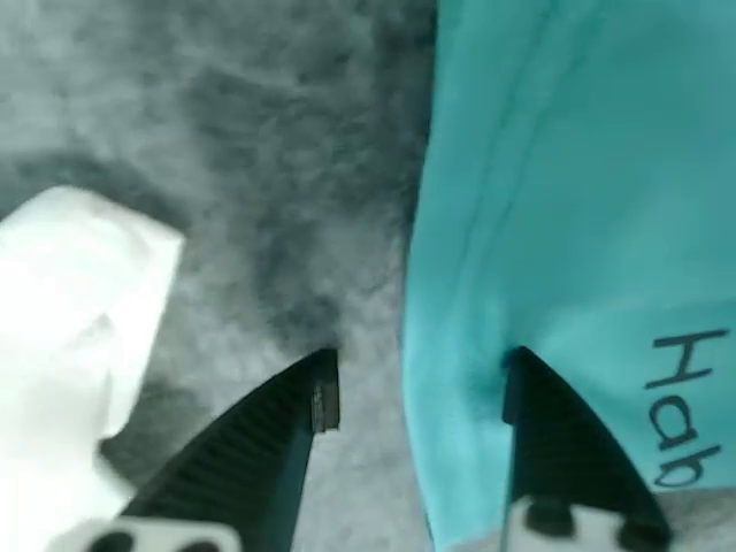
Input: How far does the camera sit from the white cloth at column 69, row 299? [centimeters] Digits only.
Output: 9.4
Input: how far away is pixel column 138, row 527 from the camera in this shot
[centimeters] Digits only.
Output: 7.4
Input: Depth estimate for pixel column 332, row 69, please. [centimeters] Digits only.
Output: 9.3
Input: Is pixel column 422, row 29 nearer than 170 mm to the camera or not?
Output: Yes
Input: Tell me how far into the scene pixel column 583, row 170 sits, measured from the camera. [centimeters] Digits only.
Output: 10.8
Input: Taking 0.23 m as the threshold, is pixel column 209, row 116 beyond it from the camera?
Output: No
